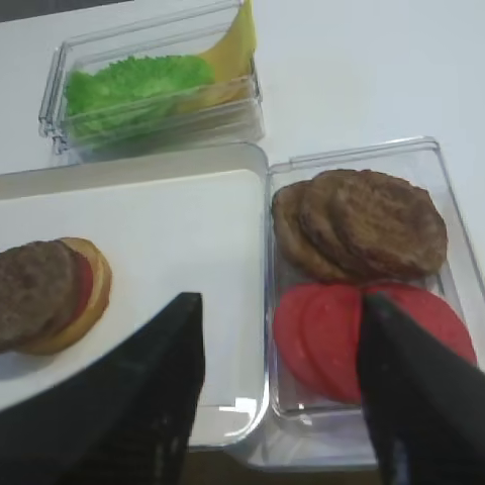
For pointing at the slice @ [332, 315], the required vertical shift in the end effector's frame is down.
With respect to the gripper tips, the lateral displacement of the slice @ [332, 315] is 33 mm right.
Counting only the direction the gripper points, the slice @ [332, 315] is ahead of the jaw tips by 164 mm.
